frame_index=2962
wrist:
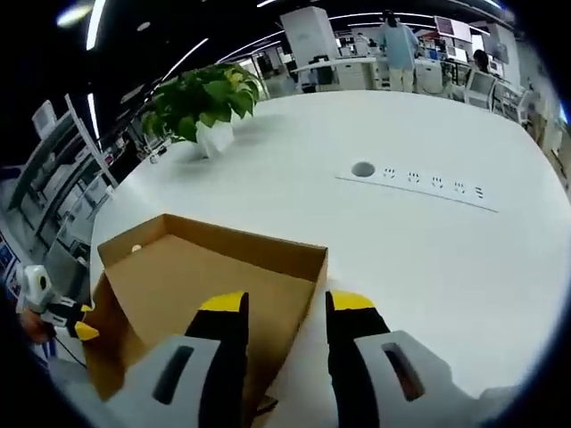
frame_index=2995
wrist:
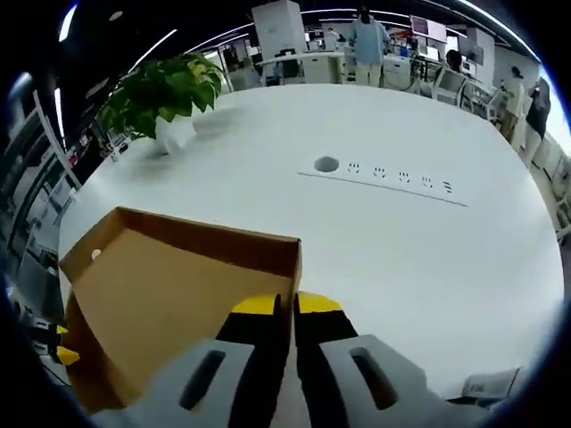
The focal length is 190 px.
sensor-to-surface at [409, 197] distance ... 25 cm
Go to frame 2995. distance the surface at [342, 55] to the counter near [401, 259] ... 295 cm
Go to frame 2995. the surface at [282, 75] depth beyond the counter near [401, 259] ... 317 cm
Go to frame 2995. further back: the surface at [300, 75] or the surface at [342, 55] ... the surface at [300, 75]
